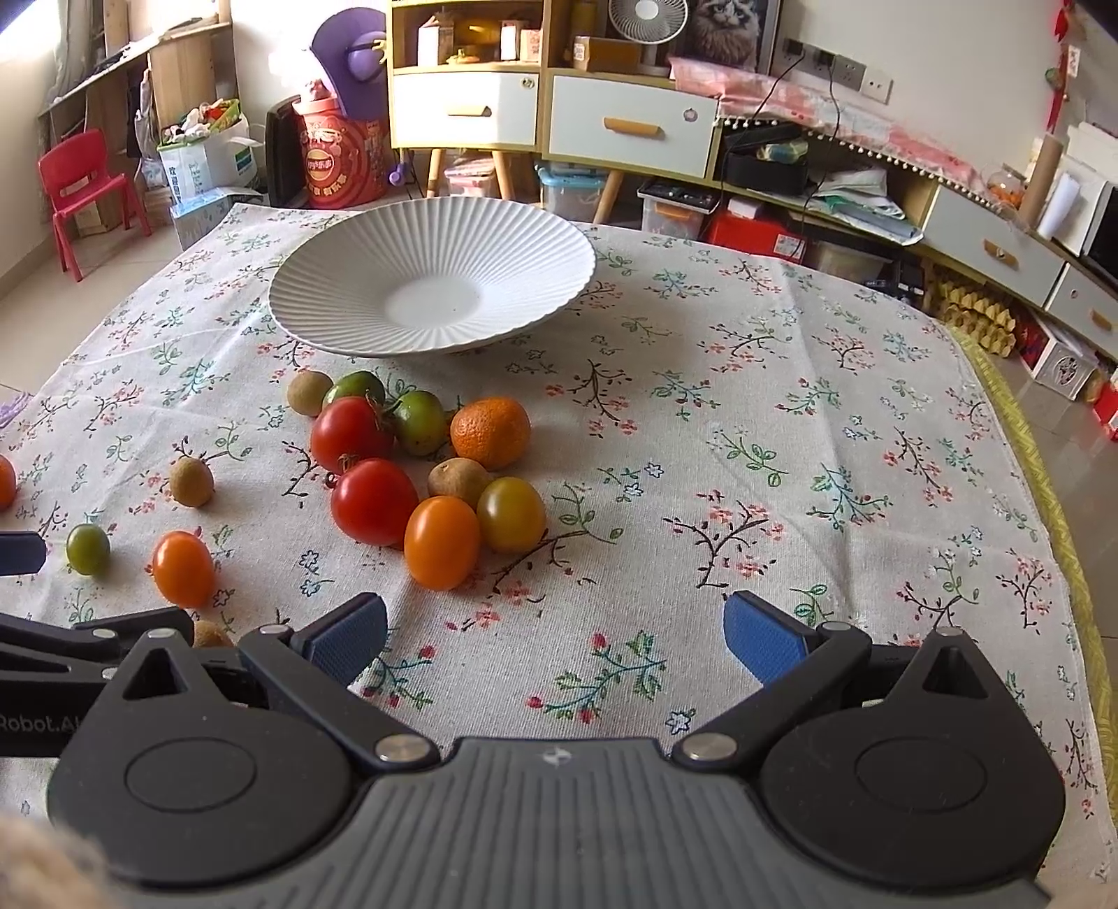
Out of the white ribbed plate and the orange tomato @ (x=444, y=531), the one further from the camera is the white ribbed plate.
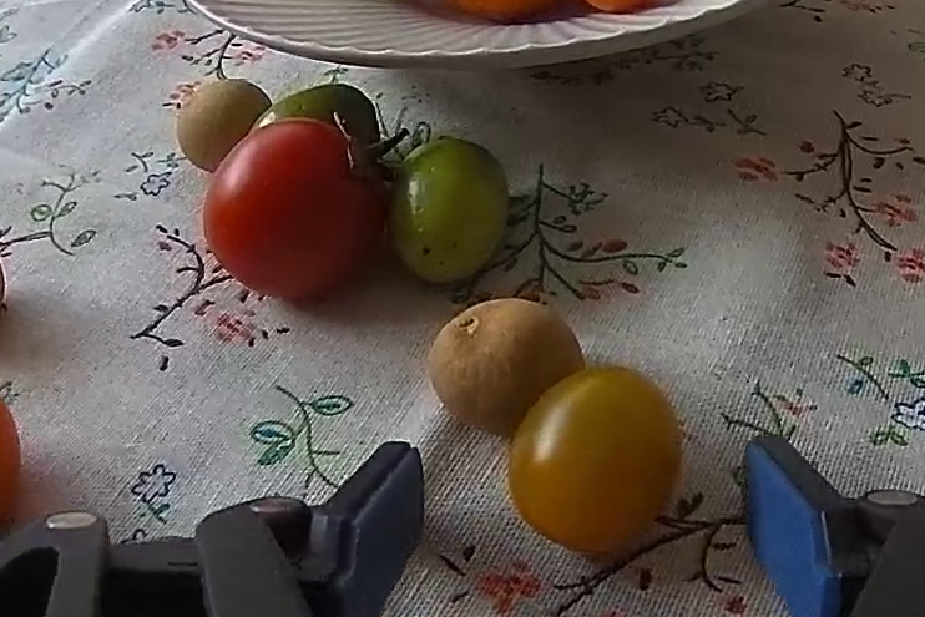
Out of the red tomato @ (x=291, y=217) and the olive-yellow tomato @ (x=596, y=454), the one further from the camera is the red tomato.
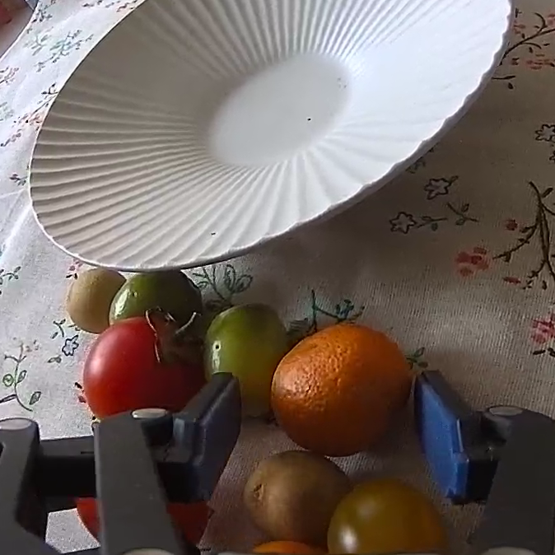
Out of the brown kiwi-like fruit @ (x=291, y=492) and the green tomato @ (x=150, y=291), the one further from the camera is the green tomato.
